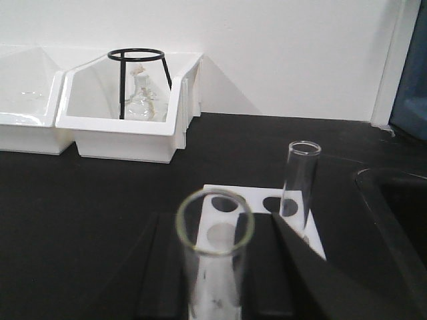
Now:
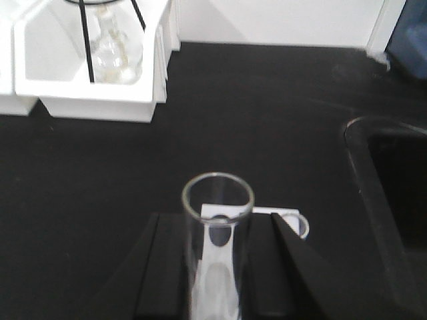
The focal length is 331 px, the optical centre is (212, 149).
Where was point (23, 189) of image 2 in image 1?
[43, 205]
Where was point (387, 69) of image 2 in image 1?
[392, 135]
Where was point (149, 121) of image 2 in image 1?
[168, 161]
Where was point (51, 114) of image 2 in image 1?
[80, 154]
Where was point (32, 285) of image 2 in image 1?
[34, 281]
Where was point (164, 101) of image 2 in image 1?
[183, 148]
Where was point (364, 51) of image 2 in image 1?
[369, 123]
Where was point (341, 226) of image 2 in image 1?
[358, 250]
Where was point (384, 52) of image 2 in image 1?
[388, 124]
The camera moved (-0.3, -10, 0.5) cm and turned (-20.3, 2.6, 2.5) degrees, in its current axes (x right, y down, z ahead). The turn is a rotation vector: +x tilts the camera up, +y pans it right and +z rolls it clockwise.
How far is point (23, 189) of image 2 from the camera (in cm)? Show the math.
Match in image 1: (43, 205)
Lens distortion: small
Without the rotation = (43, 205) rotated by (20.3, -2.6, -2.5) degrees = (24, 94)
Disparity in y = 94 - 189 = -95 px
Pixels from centre = 94 - 149 = -55 px
Depth = (focal length × move down - pixels from centre × move ahead) / disparity = (331 × (-10) - (-55) × 0.5) / (-95) = (-3310 - (-27.5)) / (-95) = -3282.5 / (-95) = 34.6 cm
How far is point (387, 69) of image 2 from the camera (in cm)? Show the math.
Match in image 1: (392, 135)
Lens distortion: small
Without the rotation = (392, 135) rotated by (20.3, -2.6, -2.5) degrees = (384, 4)
Disparity in y = 4 - 69 = -65 px
Pixels from centre = 4 - 149 = -145 px
Depth = (focal length × move down - pixels from centre × move ahead) / disparity = (331 × (-10) - (-145) × 0.5) / (-65) = (-3310 - (-72.5)) / (-65) = -3237.5 / (-65) = 49.8 cm
